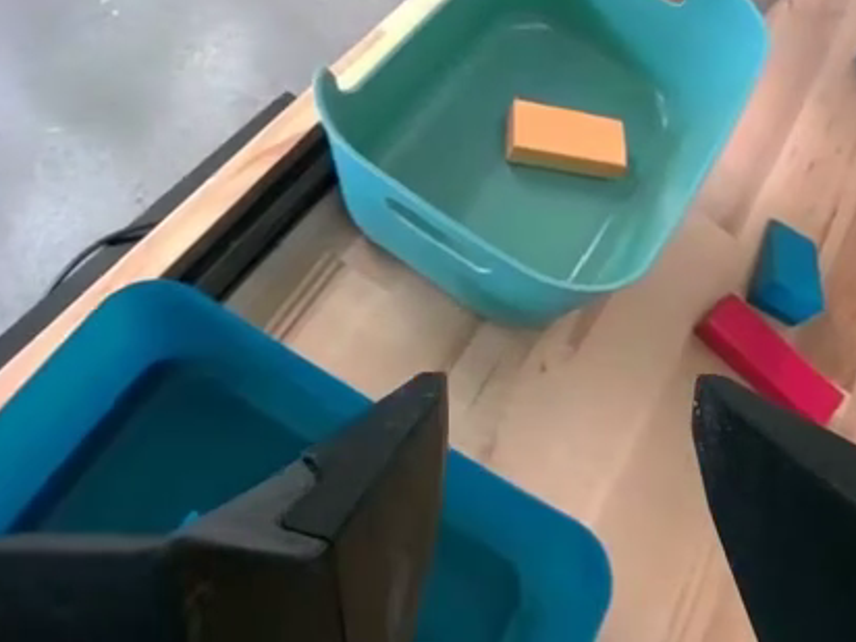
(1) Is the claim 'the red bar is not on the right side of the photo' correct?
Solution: no
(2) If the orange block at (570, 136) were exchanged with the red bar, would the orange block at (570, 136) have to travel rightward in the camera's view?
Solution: yes
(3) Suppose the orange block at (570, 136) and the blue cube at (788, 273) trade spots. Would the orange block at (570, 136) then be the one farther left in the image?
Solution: no
